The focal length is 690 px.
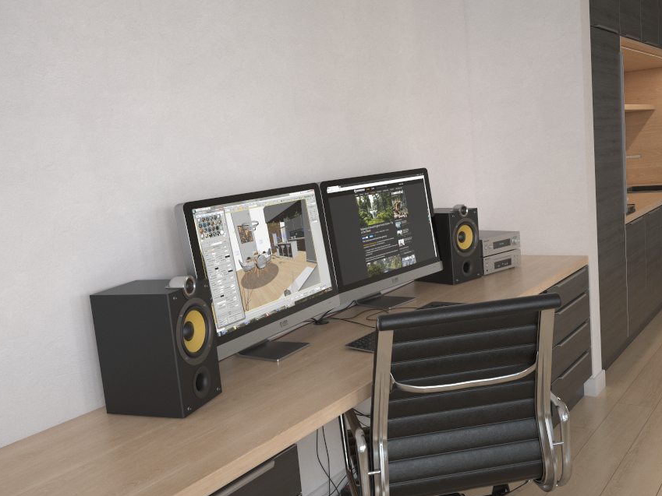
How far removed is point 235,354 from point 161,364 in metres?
0.57

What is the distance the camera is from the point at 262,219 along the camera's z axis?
222cm

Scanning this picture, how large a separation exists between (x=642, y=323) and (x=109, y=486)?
13.8 feet

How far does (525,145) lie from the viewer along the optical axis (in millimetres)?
3639

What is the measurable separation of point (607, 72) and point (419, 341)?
2.70 m

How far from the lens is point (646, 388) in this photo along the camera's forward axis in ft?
12.0

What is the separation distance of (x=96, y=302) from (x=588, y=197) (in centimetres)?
260

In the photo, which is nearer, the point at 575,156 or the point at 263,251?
the point at 263,251

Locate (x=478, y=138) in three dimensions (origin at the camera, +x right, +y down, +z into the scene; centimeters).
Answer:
(80, -60, 378)

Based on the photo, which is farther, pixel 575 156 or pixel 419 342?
pixel 575 156

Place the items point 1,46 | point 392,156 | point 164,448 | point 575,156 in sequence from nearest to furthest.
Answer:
point 164,448
point 1,46
point 392,156
point 575,156

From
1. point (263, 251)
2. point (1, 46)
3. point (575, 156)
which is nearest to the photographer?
point (1, 46)

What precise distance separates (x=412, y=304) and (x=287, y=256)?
71cm

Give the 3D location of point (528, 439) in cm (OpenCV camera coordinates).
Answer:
(53, 52, 186)

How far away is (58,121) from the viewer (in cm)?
180

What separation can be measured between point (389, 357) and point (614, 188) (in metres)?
2.72

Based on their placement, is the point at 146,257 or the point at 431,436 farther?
the point at 146,257

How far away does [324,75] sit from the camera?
8.92 feet

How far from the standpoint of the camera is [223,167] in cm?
227

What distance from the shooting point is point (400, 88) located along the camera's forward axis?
10.4 feet

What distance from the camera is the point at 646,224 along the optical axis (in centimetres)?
458

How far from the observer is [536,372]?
180 centimetres

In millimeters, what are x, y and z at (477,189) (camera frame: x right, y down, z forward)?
(810, -323, 3834)
